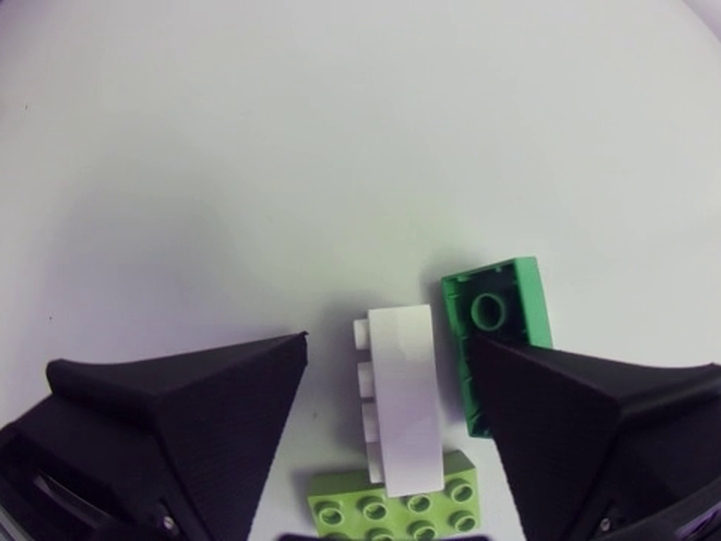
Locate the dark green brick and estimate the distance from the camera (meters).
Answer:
(488, 310), 0.111 meters

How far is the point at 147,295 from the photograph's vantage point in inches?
5.14

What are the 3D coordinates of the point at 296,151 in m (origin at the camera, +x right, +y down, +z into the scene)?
(-0.028, -0.051, 0.140)

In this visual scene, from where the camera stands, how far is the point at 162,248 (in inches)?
5.25

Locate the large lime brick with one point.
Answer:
(394, 504)

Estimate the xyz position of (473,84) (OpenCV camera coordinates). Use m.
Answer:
(0.055, -0.093, 0.147)

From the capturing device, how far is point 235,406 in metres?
0.07

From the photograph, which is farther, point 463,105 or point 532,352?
point 463,105

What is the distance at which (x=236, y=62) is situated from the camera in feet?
0.48

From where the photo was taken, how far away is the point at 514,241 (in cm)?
13.7

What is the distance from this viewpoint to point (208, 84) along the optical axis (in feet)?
0.47

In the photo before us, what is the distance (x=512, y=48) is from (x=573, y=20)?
82mm

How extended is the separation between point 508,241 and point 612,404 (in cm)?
10.3

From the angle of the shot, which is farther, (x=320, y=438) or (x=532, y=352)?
(x=320, y=438)

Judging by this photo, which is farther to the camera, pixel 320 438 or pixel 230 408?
pixel 320 438

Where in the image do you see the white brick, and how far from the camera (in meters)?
(404, 394), 0.099 meters

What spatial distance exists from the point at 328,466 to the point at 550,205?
15.1 cm

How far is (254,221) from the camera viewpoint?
13.6 cm

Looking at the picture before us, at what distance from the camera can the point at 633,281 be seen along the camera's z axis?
136 millimetres

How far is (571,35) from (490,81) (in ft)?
0.32
